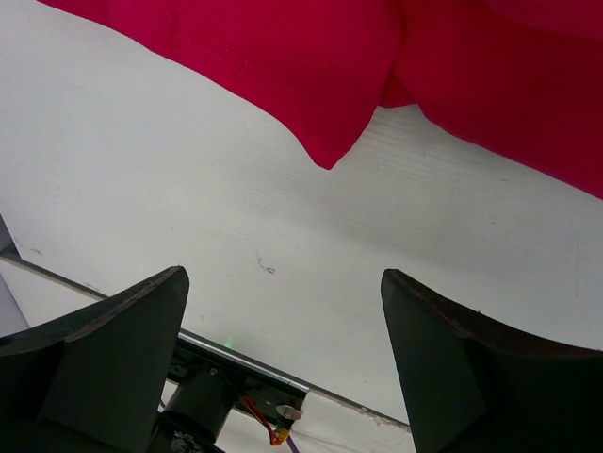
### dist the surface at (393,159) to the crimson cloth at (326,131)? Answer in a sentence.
A straight line from the surface at (393,159) to the crimson cloth at (326,131) would be 3.9 cm long.

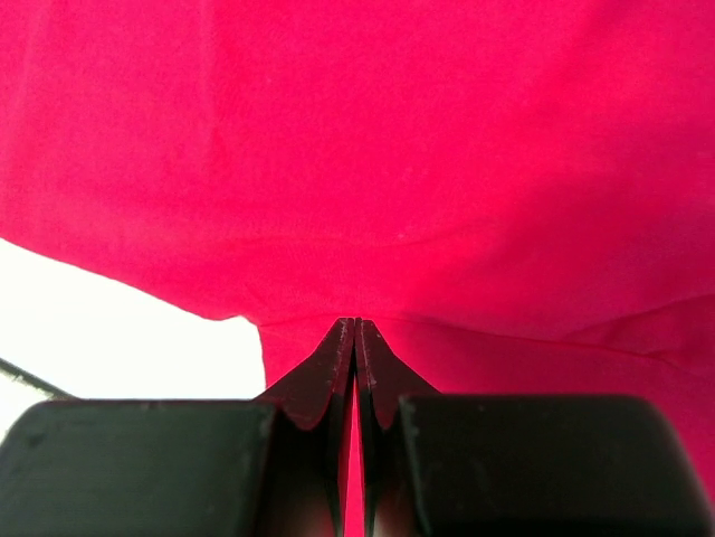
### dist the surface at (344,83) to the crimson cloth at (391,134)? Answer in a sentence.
A straight line from the surface at (344,83) to the crimson cloth at (391,134) would be 2.9 cm long.

